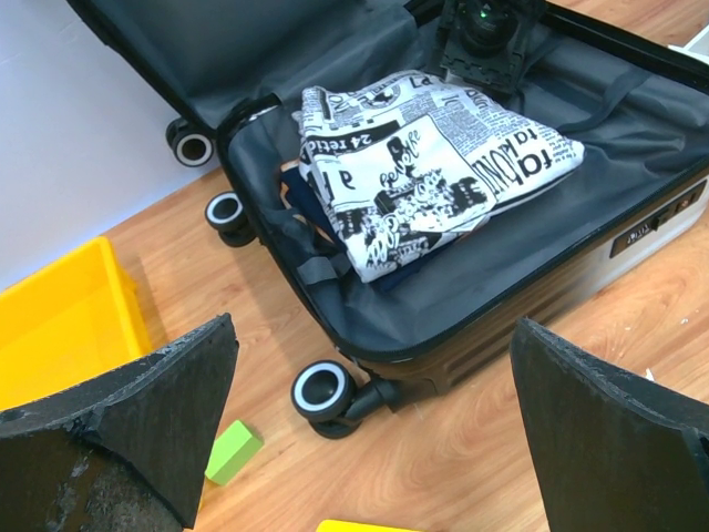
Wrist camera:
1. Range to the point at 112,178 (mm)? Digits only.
696
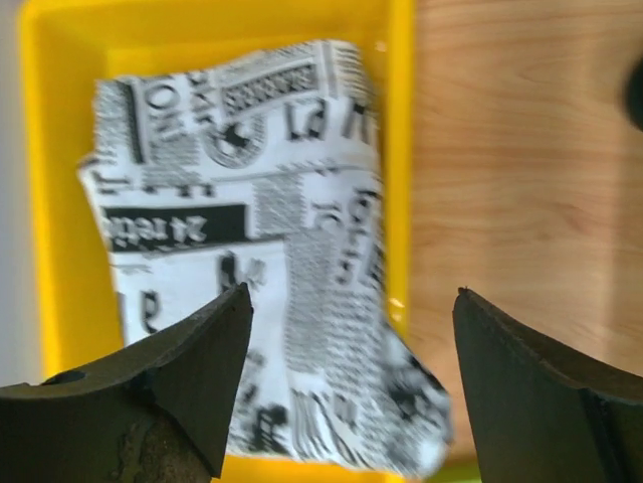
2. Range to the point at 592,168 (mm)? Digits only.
261
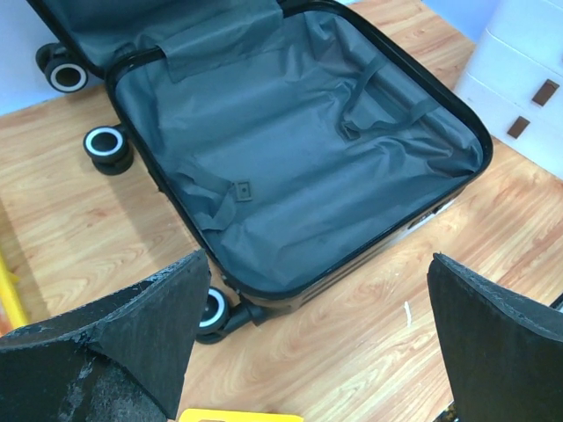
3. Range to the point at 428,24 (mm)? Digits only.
822
